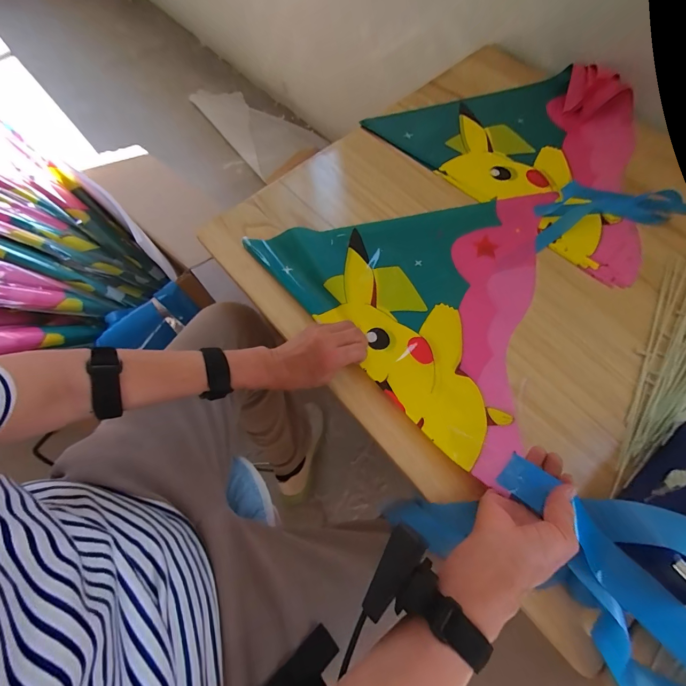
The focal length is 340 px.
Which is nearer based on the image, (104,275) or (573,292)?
(573,292)

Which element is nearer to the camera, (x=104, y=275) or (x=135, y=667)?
(x=135, y=667)

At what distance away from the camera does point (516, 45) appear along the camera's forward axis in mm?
645

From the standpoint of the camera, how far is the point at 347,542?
0.418m

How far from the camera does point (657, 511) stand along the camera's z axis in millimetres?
327

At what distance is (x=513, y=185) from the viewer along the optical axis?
1.910ft

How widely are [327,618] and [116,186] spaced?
1128mm

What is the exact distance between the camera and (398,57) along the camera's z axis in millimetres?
926

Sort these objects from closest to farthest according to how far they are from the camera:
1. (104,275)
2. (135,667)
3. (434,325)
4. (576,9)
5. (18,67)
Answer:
(135,667) < (434,325) < (576,9) < (104,275) < (18,67)

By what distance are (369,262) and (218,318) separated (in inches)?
11.09

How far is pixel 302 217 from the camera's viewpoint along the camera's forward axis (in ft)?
1.924

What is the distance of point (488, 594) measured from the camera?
0.269 meters

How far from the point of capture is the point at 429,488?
0.402 metres

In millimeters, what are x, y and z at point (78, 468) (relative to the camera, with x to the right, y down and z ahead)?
(-310, 147, 395)

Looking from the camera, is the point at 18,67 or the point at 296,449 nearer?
the point at 296,449

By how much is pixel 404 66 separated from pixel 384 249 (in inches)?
29.43

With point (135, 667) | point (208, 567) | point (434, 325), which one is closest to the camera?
point (135, 667)

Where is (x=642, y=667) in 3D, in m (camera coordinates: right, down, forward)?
(0.299, 0.324, 0.335)

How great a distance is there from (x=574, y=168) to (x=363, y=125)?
1.285ft

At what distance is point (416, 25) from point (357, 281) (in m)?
0.780

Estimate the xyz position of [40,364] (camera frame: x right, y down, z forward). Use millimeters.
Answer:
(-265, 19, 295)

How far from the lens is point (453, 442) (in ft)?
1.355

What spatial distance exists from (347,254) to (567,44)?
1.931 ft
